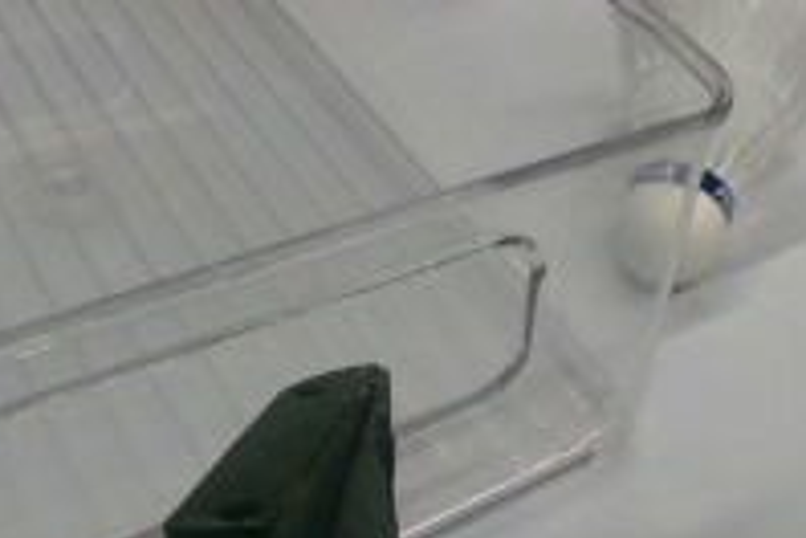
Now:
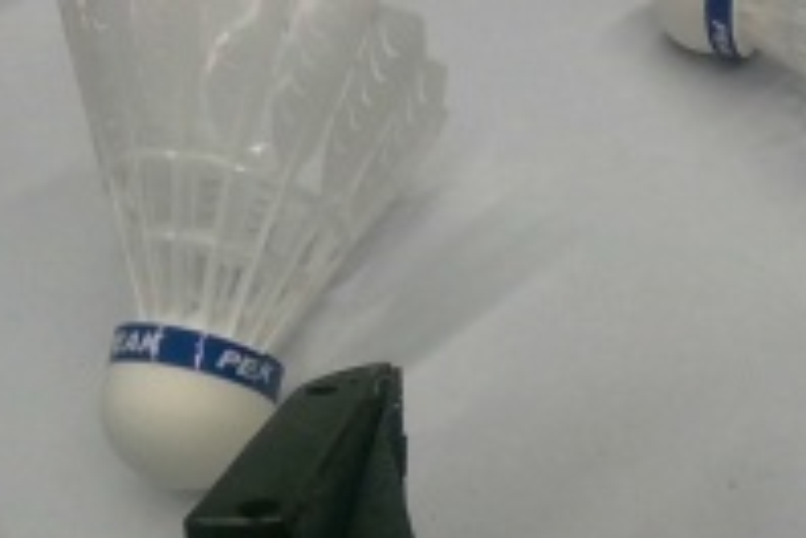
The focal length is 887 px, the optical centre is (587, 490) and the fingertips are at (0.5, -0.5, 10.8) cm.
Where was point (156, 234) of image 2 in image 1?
[687, 107]
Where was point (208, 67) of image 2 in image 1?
[751, 11]
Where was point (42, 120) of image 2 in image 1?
[520, 69]
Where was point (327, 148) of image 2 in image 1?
[798, 80]
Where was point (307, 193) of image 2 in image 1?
[780, 105]
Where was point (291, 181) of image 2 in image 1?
[775, 96]
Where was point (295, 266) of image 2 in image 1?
[761, 148]
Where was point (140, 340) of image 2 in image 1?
[663, 169]
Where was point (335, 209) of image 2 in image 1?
[787, 121]
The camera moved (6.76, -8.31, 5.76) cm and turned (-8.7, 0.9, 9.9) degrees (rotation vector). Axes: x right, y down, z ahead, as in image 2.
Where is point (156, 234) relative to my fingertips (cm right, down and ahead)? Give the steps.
Match in image 1: (687, 107)
Lens distortion: small
Without the rotation = (687, 107) rotated by (8.7, -0.9, -9.9) degrees = (596, -76)
Shift in x = 596 − 156 = 440 px
Pixels from centre = 596 − 587 = 9 px
Depth = (focal length × move right − pixels from centre × move ahead) ÷ shift = (887 × 6.76 − 9 × 5.76) ÷ 440 = (5996.12 − 51.84) ÷ 440 = 5944.28 ÷ 440 = 13.5 cm
Right of the camera = (x − centre x) × depth ÷ focal length = (156 − 587) × 13.5 ÷ 887 = -6.6 cm
Down from the camera = (y − centre y) × depth ÷ focal length = (234 − 490) × 13.5 ÷ 887 = -3.9 cm
From the fingertips = (right, down, depth) − fingertips = (-6.6, -3.9, 13.5) − (0.5, -0.5, 10.8) = (-7.1, -3.4, 2.7) cm
Between the fingers? no
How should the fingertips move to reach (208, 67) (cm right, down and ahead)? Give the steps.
Match in image 1: (751, 11)
Lens distortion: small
Without the rotation = (751, 11) rotated by (8.7, -0.9, -9.9) degrees = (647, -201)
Shift in x = 647 − 208 = 439 px
Pixels from centre = 647 − 587 = 60 px
Depth = (focal length × move right − pixels from centre × move ahead) ÷ shift = (887 × 6.76 − 60 × 5.76) ÷ 439 = (5996.12 − 345.6) ÷ 439 = 5650.52 ÷ 439 = 12.9 cm
Right of the camera = (x − centre x) × depth ÷ focal length = (208 − 587) × 12.9 ÷ 887 = -5.5 cm
Down from the camera = (y − centre y) × depth ÷ focal length = (67 − 490) × 12.9 ÷ 887 = -6.2 cm
From the fingertips = (right, down, depth) − fingertips = (-5.5, -6.2, 12.9) − (0.5, -0.5, 10.8) = (-6.0, -5.7, 2.1) cm
Between the fingers? no
